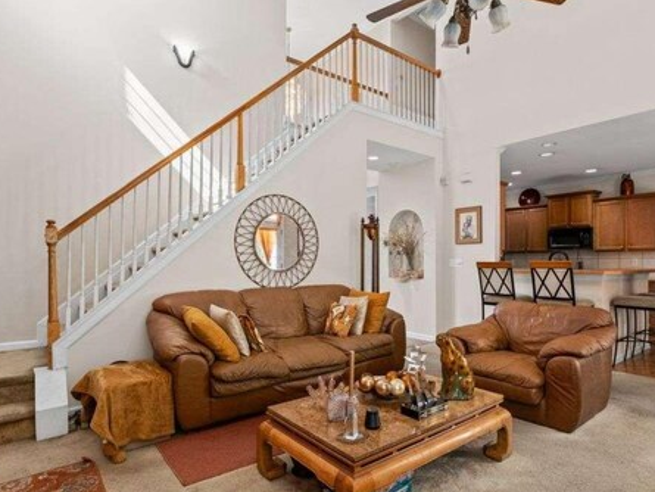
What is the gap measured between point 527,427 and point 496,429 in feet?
2.37

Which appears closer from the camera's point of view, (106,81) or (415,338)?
(106,81)

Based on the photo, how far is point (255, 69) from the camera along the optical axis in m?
5.76

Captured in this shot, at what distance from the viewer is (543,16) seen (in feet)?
16.5

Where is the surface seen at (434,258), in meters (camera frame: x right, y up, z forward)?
(1.61, -0.20, 6.02)

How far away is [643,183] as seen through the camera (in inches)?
274

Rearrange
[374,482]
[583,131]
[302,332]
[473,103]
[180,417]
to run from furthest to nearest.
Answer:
1. [473,103]
2. [583,131]
3. [302,332]
4. [180,417]
5. [374,482]

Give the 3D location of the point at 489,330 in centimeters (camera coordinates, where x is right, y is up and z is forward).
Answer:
(148, -78, 364)

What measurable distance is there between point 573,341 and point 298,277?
111 inches

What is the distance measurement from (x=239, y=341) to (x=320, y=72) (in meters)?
3.63

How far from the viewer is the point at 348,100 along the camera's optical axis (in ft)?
17.1

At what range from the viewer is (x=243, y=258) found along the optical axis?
4210 mm

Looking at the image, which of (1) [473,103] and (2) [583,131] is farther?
(1) [473,103]

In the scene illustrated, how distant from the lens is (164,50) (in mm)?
5012

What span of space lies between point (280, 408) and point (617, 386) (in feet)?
11.3

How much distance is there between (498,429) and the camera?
2.40 m

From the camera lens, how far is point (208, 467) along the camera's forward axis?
2378mm

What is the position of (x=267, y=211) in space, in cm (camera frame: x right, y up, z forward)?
(-65, 36, 441)

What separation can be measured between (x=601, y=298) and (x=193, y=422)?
448 centimetres

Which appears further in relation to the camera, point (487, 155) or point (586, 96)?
point (487, 155)

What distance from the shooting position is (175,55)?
16.7 feet

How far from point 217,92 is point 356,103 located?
1837mm

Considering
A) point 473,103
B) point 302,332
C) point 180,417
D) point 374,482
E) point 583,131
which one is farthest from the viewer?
point 473,103
